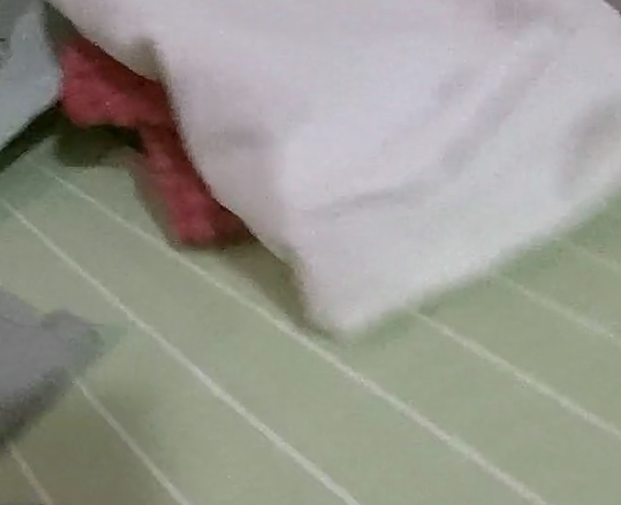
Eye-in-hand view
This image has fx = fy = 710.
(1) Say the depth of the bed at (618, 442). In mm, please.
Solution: 204 mm.
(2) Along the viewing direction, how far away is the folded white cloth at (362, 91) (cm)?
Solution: 28.0 cm.
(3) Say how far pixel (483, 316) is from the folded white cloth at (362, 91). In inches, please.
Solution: 4.0 in.
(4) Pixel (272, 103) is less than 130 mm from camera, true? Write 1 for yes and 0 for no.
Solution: 0
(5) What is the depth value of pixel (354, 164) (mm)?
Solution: 264 mm.
